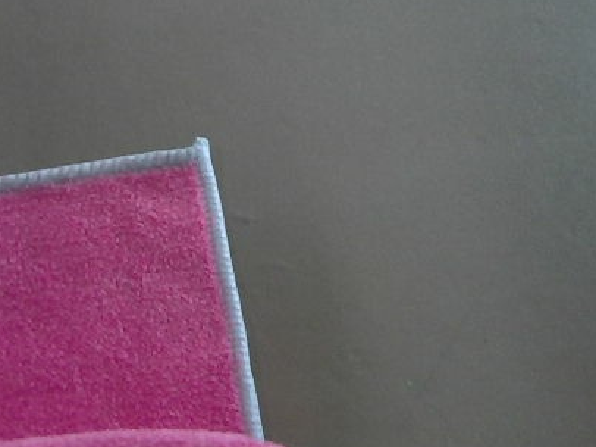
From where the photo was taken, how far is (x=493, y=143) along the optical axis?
0.853ft

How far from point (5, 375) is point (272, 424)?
9.4cm

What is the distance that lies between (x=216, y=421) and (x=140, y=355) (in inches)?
1.36

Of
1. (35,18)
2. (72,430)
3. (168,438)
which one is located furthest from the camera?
(35,18)

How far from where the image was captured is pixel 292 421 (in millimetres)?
241

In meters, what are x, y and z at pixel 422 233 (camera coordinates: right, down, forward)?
(0.045, 0.003, 0.254)

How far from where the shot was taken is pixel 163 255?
24.2 centimetres

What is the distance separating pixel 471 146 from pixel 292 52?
3.02 inches

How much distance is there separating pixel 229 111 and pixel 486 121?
98 mm

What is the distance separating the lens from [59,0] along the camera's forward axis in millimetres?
255

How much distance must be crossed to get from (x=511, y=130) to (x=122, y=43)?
0.152 metres

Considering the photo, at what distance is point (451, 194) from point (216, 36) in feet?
0.353

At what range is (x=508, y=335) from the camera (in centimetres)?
25.1

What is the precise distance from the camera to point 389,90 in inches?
10.24

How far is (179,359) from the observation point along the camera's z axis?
0.238 m

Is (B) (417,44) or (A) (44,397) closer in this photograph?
(A) (44,397)

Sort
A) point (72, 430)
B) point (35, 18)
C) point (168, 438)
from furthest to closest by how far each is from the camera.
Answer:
1. point (35, 18)
2. point (72, 430)
3. point (168, 438)

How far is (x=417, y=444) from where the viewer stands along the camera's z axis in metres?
0.244

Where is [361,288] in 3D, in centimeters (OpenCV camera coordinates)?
(2.3, 2.3, 24.9)

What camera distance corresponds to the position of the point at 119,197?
244 mm

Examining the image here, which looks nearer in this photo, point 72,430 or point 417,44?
point 72,430

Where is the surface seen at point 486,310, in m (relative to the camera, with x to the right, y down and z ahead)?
(0.067, 0.031, 0.251)

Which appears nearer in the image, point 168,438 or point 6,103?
point 168,438
